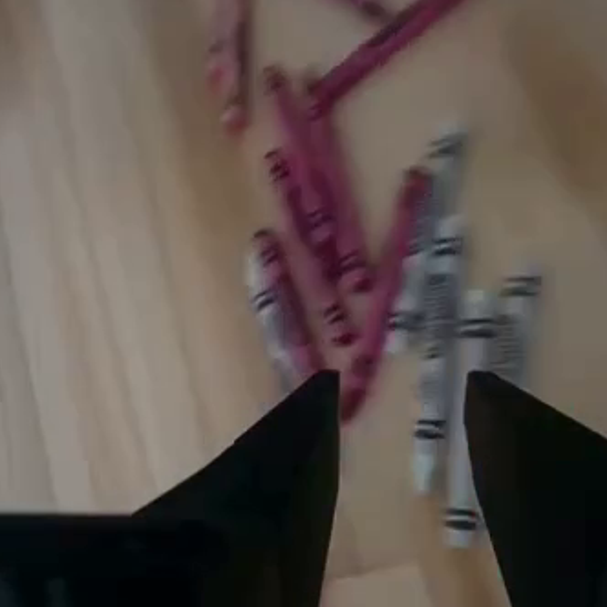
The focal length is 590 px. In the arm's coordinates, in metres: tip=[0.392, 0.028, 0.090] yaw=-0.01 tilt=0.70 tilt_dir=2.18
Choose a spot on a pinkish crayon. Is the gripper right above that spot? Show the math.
Pinkish crayon: pixel (361, 373)
Going straight down, the gripper lands at: (511, 409)
Offset right in the picture ~ -0.050 m
Offset up in the picture ~ 0.012 m
Picture right, in the arm's axes = (cos(yaw), sin(yaw)) = (cos(-0.01), sin(-0.01)) = (1.000, -0.010)
Picture up, in the arm's axes = (-sin(yaw), cos(yaw)) = (0.010, 1.000)
Move = offset right * picture right + offset up * picture up = -0.050 * (1.000, -0.010) + 0.012 * (0.010, 1.000) = (-0.050, 0.013) m
New position = tip + move = (0.392, 0.028) + (-0.050, 0.013) = (0.342, 0.041) m
Distance to move = sqrt((-0.050)**2 + 0.013**2) = 0.052 m
Lined up (within 0.02 m)? 0.052 >= 0.02, so no
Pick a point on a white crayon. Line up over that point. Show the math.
White crayon: pixel (447, 255)
Going straight down, the gripper lands at: (511, 409)
Offset right in the picture ~ -0.017 m
Offset up in the picture ~ 0.050 m
Picture right, in the arm's axes = (cos(yaw), sin(yaw)) = (cos(-0.01), sin(-0.01)) = (1.000, -0.010)
Picture up, in the arm's axes = (-sin(yaw), cos(yaw)) = (0.010, 1.000)
Move = offset right * picture right + offset up * picture up = -0.017 * (1.000, -0.010) + 0.050 * (0.010, 1.000) = (-0.017, 0.050) m
New position = tip + move = (0.392, 0.028) + (-0.017, 0.050) = (0.375, 0.078) m
Distance to move = sqrt((-0.017)**2 + 0.050**2) = 0.053 m
Lined up before moving (within 0.02 m)? 0.053 >= 0.02, so no
